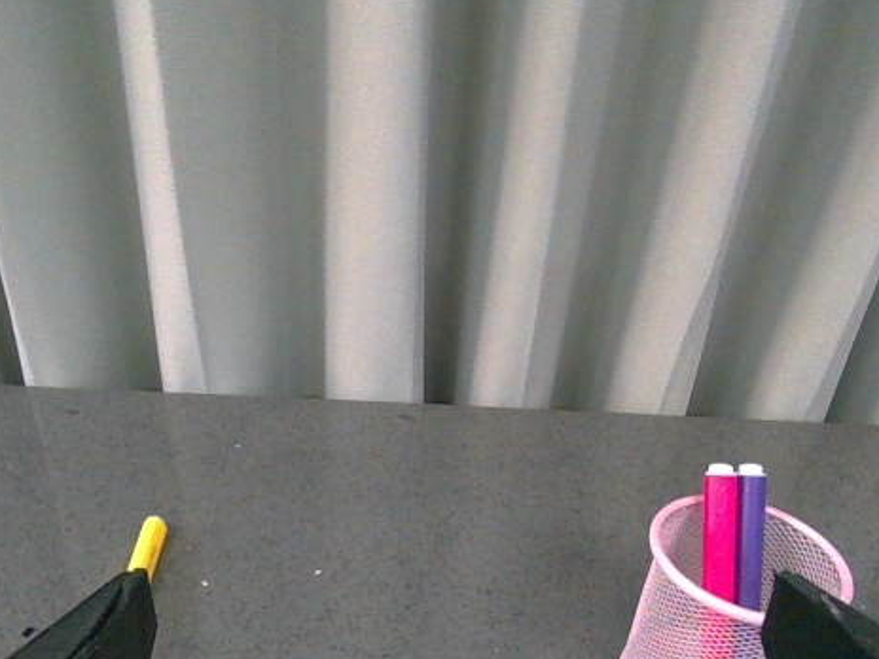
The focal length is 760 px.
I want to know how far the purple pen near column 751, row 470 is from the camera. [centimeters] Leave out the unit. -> 36.1
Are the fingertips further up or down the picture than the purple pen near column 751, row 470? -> down
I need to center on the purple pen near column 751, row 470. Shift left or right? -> right
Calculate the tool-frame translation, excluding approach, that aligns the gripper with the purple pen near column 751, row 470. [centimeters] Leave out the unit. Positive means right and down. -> (16.9, 12.3)
